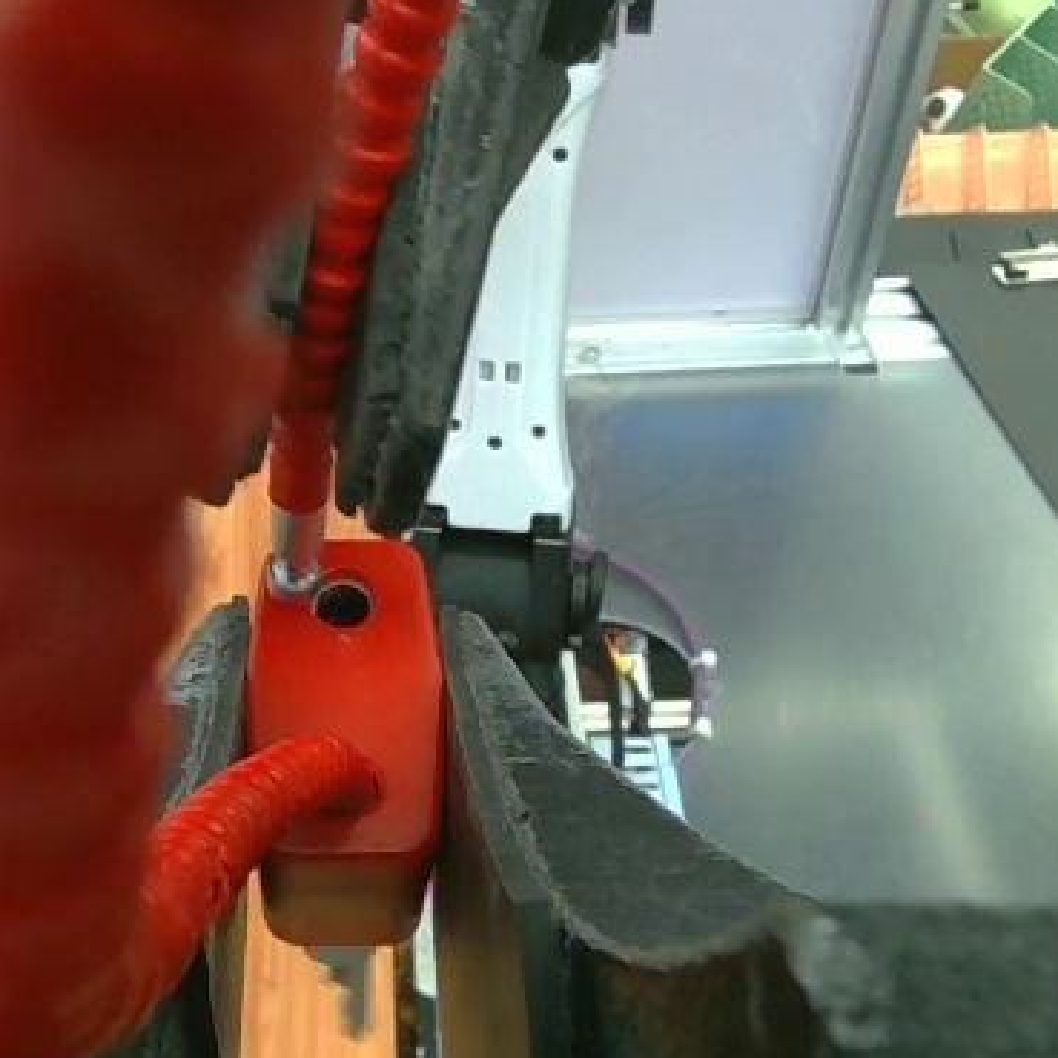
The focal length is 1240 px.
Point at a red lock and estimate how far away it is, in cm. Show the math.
Position in the image: (345, 643)
Opposite edges: (344, 543), (344, 944)
Size in the image = 944 - 543 = 401 px
Physical size ≈ 3.9 cm
Depth = focal length × physical size / size in the image = 1240 × 3.9 / 401 = 12.1 cm
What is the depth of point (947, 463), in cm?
73.6
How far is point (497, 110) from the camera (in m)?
0.091
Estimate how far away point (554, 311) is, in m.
0.488
